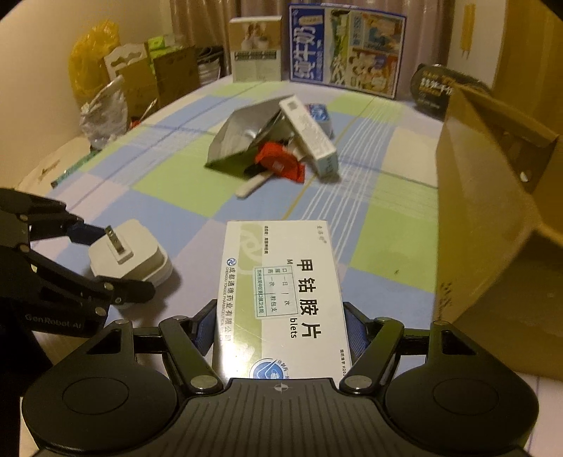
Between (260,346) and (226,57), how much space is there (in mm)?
1796

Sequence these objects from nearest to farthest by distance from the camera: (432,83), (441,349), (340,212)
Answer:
1. (441,349)
2. (340,212)
3. (432,83)

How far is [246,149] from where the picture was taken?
28.9 centimetres

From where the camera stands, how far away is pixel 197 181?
1.026ft

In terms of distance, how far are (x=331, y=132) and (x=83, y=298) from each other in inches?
14.99

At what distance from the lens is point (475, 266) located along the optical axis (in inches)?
5.03

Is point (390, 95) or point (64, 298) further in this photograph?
point (390, 95)

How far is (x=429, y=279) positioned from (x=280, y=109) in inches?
11.25

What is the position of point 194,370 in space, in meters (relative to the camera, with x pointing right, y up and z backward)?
(-0.022, -0.033, -0.060)

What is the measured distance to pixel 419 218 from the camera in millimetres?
263

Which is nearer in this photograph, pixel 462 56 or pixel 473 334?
pixel 473 334

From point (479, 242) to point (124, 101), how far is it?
134.0cm

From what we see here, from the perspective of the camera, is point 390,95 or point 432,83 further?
point 390,95

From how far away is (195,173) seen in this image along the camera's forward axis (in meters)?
0.325

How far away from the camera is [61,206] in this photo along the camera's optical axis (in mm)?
167

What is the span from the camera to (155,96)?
0.996m

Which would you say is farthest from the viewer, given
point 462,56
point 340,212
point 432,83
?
point 462,56

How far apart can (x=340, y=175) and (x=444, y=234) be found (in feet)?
0.490

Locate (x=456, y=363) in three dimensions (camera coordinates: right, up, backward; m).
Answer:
(0.049, -0.034, -0.055)

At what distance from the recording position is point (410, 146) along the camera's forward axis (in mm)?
375

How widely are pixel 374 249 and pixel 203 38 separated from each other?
1962mm

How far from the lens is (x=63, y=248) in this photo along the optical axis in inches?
9.37

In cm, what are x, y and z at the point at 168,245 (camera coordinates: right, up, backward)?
(-10.9, -0.2, -24.1)
